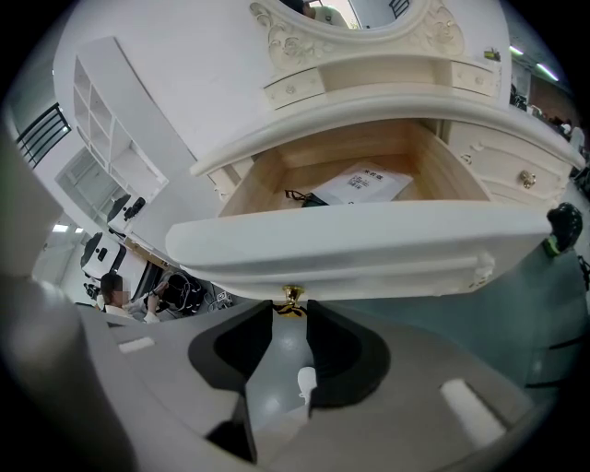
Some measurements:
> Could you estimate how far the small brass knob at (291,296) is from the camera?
roughly 4 inches
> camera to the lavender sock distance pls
no lavender sock in this image
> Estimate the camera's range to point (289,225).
roughly 3 inches
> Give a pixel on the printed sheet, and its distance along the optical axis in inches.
(364,182), 8 inches
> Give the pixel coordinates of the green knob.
no green knob in this image
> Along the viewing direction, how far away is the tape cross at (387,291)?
no tape cross in this image
